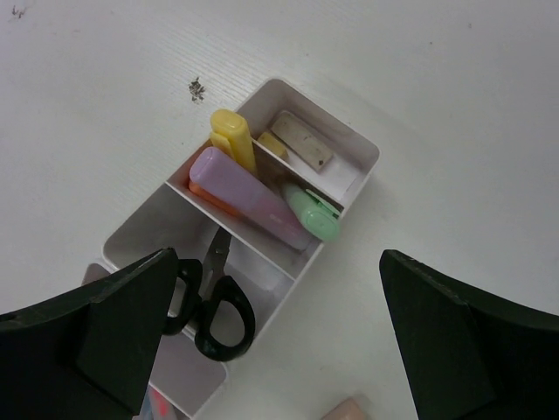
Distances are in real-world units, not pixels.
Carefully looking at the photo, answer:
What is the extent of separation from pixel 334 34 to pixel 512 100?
0.523ft

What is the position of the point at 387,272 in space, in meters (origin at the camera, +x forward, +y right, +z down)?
(0.139, 0.045, 0.026)

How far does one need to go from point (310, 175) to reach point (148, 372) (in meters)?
0.209

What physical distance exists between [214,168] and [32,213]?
24.3 centimetres

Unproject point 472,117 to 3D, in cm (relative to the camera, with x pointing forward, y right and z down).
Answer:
(28.8, 16.6, -7.7)

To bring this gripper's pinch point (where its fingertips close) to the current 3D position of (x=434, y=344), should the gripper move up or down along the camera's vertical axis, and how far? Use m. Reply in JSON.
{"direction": "down", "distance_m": 0.017}

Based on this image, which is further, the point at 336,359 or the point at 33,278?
the point at 33,278

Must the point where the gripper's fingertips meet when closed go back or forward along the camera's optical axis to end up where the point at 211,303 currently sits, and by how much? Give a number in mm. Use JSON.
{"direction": "forward", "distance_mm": 30}

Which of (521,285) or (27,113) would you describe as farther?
(27,113)

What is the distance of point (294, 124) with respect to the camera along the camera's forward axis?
0.287 m

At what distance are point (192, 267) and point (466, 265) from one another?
8.94 inches

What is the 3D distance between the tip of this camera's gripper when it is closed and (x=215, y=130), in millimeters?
88

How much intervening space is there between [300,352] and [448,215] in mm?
173

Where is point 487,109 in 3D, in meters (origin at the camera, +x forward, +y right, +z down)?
(0.287, 0.178, -0.083)

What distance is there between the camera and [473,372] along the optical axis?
0.077 metres

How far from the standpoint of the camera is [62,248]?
0.322m

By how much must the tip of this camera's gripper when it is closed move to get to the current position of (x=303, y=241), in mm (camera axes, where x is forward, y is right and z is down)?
(100, 19, 3)

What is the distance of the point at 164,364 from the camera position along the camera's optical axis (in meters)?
0.210

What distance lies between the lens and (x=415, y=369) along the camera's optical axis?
110 mm

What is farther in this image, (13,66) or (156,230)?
(13,66)

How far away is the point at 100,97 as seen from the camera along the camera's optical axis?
0.321 metres

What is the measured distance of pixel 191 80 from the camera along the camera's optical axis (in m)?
0.313

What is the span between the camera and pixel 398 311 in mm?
125

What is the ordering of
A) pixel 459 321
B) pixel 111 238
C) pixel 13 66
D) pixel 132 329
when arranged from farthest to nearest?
pixel 13 66
pixel 111 238
pixel 132 329
pixel 459 321

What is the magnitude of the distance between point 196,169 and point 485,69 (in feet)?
0.849

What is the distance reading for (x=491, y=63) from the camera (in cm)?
28.7

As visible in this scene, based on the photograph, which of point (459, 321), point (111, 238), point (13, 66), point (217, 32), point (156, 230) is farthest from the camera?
point (13, 66)
